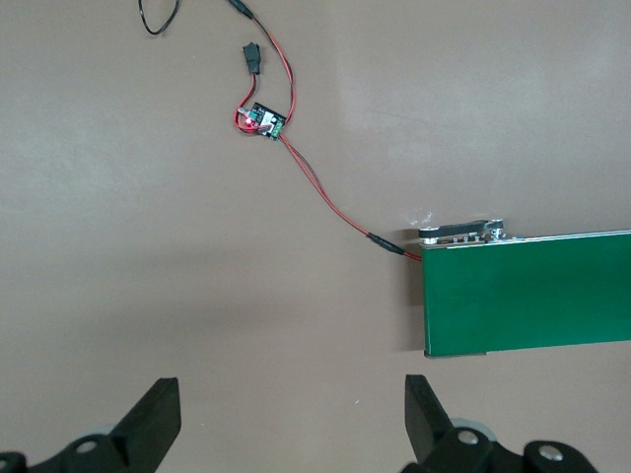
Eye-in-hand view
Q: How much more forward travel do the fingers need to be level with the small circuit board at [263, 117]? A rough figure will do.
A: approximately 38 centimetres
Q: Must the jaws be moved left so they line up with the small circuit board at [263, 117]? Reply YES or NO.
A: YES
